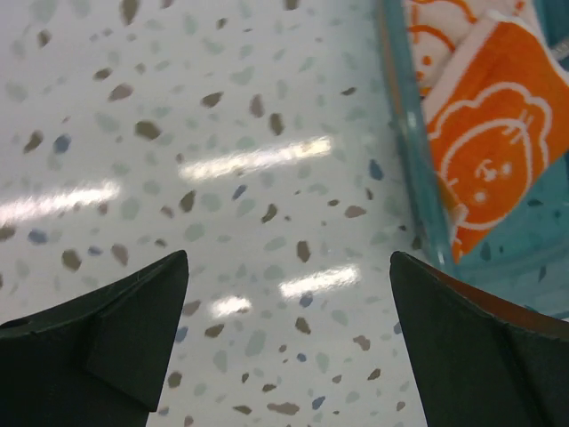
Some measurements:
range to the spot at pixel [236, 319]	32 cm.
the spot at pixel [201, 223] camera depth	31 cm.
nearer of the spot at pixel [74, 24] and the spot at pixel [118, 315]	The spot at pixel [118, 315].
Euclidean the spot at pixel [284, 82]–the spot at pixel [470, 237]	23 cm.
